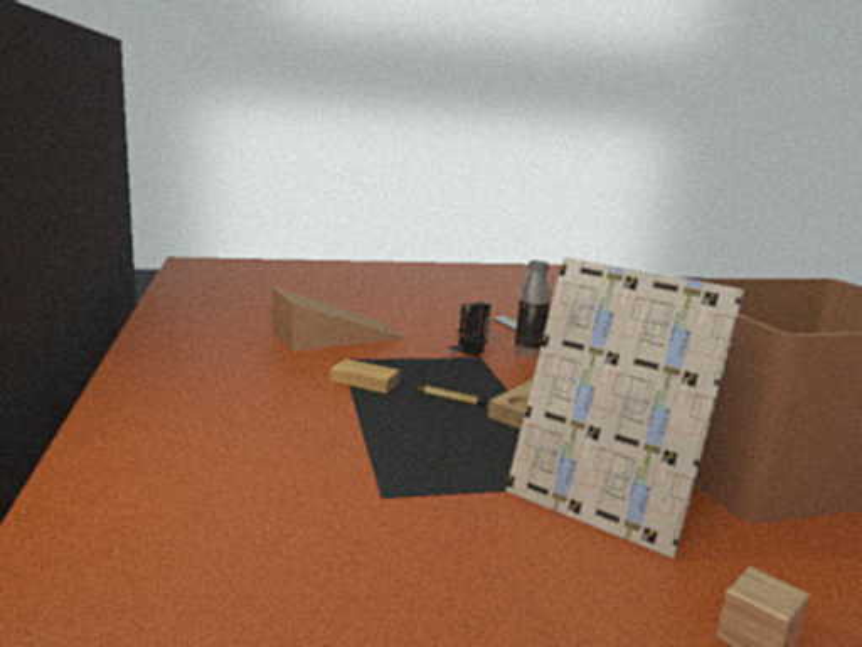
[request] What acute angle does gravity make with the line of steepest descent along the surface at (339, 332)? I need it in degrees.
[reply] 0
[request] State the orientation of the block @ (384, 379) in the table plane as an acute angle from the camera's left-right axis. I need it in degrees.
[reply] 22
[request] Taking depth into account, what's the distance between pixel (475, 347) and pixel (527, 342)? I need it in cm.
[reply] 8
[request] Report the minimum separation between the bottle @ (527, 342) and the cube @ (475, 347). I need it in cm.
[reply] 5
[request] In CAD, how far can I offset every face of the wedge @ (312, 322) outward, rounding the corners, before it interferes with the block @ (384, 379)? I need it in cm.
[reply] 11
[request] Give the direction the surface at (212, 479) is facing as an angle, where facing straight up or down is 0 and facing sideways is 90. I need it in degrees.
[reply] 0
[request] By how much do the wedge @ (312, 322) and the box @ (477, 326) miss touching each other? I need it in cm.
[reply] 8
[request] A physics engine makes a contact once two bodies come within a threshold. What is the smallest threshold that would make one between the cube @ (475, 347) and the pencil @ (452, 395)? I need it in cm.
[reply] 17
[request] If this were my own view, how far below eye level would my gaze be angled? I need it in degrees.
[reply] 17
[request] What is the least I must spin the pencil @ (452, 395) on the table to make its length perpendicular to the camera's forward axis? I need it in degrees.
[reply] 23
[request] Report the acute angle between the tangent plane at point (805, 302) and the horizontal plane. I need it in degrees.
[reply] 90
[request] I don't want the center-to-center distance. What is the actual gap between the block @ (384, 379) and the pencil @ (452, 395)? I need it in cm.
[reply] 3
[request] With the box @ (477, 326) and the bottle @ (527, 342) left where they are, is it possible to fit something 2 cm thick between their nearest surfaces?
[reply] Yes.
